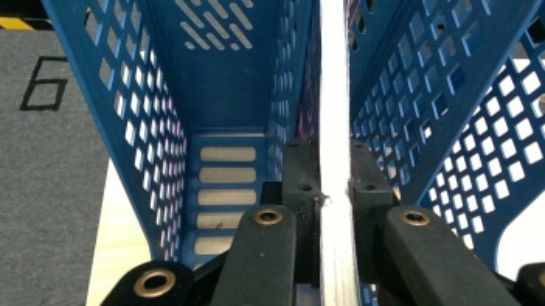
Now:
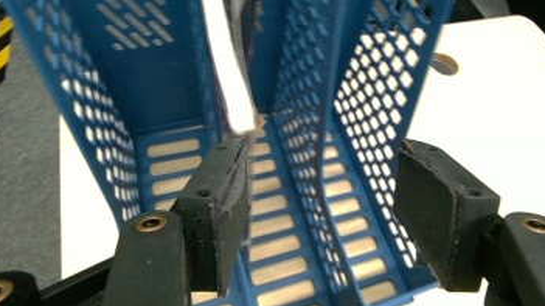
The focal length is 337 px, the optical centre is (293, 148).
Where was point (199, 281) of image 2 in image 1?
on the gripper
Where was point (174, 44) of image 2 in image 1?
[252, 51]
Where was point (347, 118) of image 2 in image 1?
hidden
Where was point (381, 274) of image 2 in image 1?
out of view
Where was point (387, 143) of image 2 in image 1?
[479, 214]
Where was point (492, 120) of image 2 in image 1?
out of view
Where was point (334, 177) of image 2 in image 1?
hidden
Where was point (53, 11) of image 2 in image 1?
[121, 10]
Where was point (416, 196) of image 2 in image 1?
on the gripper
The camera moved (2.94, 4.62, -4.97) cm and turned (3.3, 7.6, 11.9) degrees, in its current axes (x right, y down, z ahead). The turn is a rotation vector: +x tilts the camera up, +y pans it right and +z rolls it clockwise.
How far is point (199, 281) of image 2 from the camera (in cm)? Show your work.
Match in image 1: it moves with the camera, so can't triangulate
Depth by eye ≈ 7.7 cm
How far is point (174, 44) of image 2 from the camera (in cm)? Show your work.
Match in image 1: (252, 51)
Lens distortion: small
Without the rotation = (252, 51) rotated by (-3.3, -7.6, -11.9) degrees = (189, 84)
Shift in y = 84 - 44 = 40 px
Pixels from centre = 84 - 148 = -64 px
Depth = (focal length · move down - pixels from centre · move ahead) / shift = (337 · 4.62 - (-64) · (-4.97)) / 40 = (1556.94 - 318.08) / 40 = 1238.86 / 40 = 31.0 cm
